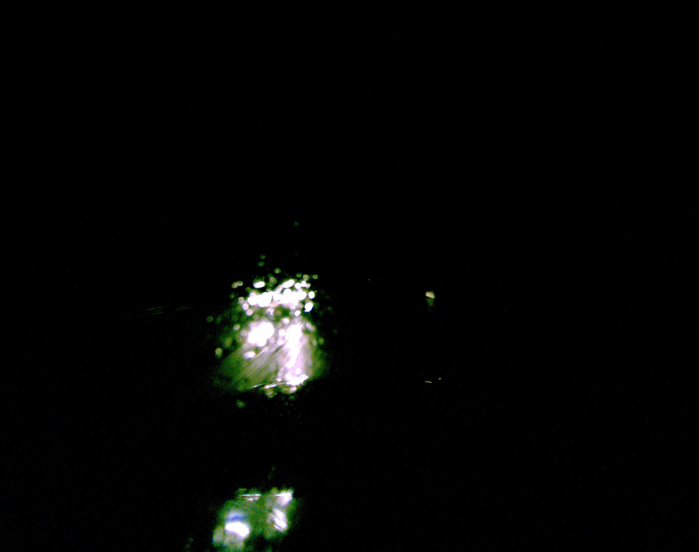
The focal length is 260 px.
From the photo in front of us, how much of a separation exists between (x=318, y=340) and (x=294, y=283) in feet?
21.8

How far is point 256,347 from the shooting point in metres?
5.85

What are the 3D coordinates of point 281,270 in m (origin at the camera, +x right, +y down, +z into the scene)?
(-3.55, -0.17, 12.68)

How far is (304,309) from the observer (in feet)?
41.6

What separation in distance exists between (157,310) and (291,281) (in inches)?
218

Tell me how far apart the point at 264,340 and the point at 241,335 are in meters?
0.90

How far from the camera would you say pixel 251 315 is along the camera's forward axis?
10.9 meters

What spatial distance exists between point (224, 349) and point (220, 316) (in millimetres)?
5375

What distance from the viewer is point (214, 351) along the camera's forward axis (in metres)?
5.55

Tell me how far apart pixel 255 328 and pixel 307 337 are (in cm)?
225

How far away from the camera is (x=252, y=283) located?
51.7 metres

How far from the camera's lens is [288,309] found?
12.5 m

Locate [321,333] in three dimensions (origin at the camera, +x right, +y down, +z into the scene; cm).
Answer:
(-92, 160, 725)

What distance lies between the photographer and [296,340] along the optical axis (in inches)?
256

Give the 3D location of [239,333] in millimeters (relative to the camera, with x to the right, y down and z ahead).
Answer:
(-3246, 1650, 7401)

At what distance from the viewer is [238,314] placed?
1166cm

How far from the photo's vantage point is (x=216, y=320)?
10122mm
